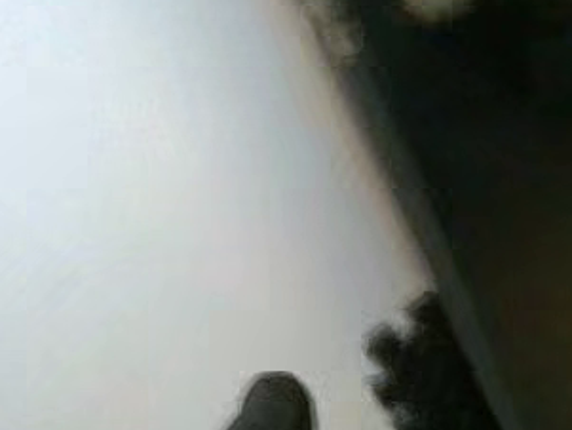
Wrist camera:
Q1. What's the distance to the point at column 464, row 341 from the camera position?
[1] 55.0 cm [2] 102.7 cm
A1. 1

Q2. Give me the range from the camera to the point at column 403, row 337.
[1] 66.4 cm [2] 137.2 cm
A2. 1

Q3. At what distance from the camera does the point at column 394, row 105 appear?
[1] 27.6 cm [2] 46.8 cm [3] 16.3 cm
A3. 2

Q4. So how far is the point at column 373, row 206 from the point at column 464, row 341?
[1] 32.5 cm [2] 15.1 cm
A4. 2

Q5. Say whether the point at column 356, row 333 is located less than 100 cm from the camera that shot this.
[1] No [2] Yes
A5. 2

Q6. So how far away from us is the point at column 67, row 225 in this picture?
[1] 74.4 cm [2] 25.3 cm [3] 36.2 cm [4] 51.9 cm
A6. 4

